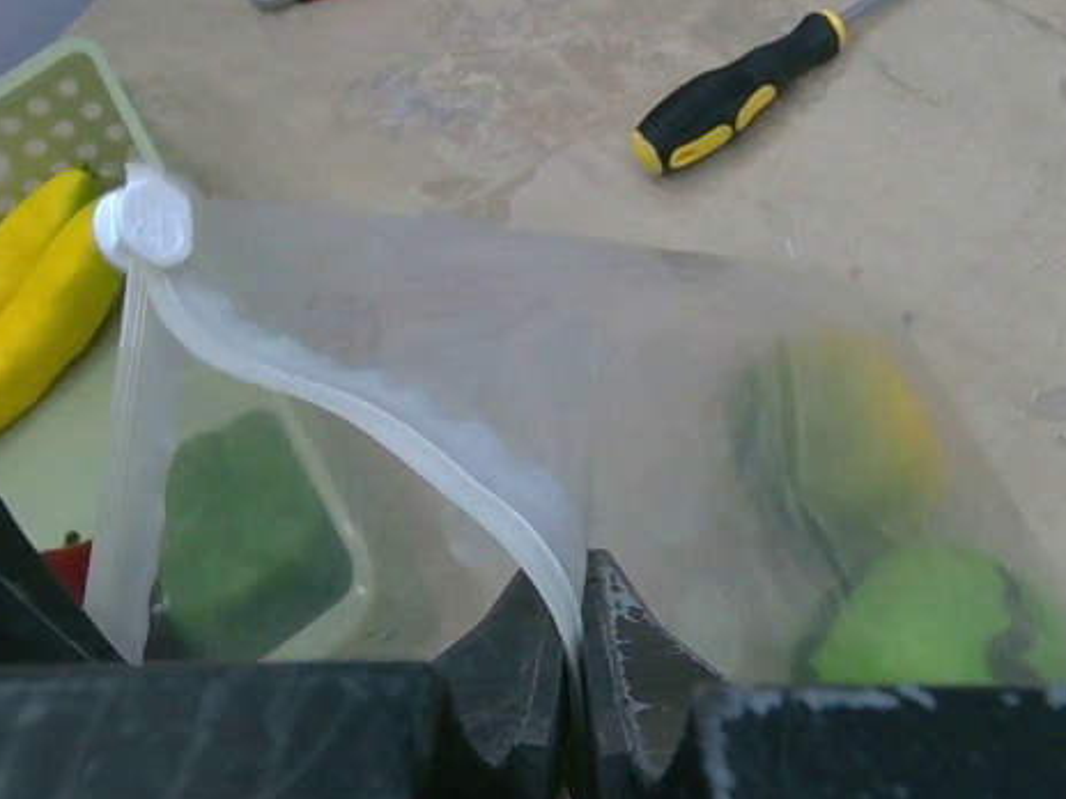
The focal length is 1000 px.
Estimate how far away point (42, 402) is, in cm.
44.5
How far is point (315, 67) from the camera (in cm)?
50.0
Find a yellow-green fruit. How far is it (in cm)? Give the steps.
Position in the image: (5, 368)
Endpoints: (9, 303), (72, 360)
Size in pixels = sqrt((72 - 9)**2 + (360 - 303)**2) = 85 px
Real size ~ 3.5 cm
Distance from the camera = focal length * real size / size in pixels = 1000 * 3.5 / 85 = 41.2 cm
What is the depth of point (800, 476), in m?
0.35
